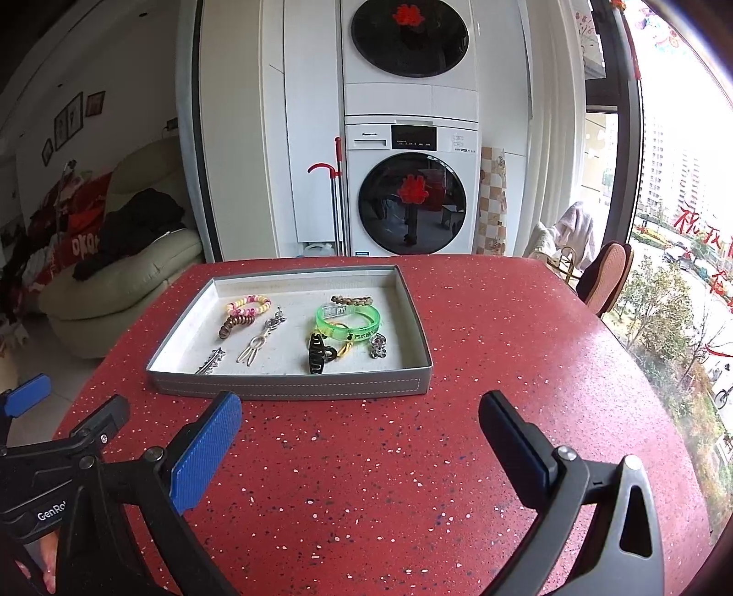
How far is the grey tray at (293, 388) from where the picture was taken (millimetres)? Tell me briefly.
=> Around 240 millimeters.
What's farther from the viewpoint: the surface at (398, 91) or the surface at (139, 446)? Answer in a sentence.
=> The more distant is the surface at (398, 91).
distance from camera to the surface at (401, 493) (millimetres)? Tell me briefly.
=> Close to 175 millimeters.
